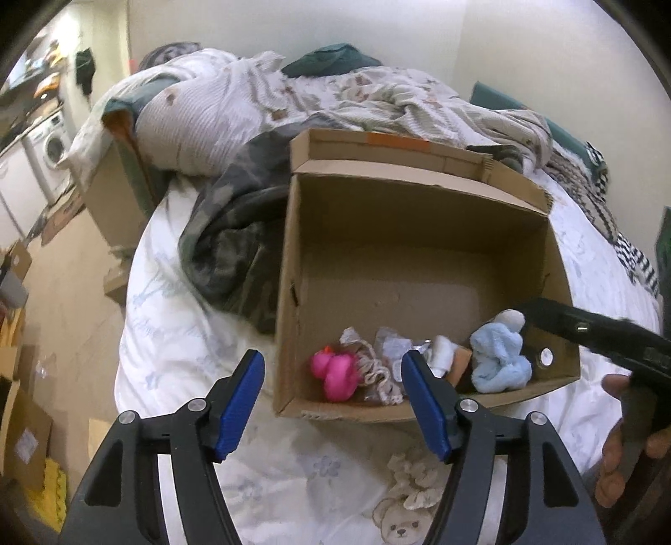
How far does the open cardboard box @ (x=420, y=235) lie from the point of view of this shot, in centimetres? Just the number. 28.0
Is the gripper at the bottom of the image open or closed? The gripper is open, with a wide gap between its two blue-padded fingers.
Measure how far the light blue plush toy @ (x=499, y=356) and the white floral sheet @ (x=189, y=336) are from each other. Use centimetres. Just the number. 31.6
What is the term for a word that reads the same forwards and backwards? Such a word is called a palindrome.
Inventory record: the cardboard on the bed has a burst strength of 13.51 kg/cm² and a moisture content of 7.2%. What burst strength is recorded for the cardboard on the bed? 13.51 kg/cm²
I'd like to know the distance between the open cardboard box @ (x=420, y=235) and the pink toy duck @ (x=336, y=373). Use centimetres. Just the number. 17.8
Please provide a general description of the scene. A cardboard box containing several small items, including a pink object and a soft blue one, lies with its opening facing the camera on a bed with white, patterned bedding. Rumpled blankets and clothing are piled behind it, and a black gripper with blue pads reaches in from below. A cluttered floor and a washing machine are visible in the background to the left.
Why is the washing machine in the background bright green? The washing machine in the background is white, not bright green.
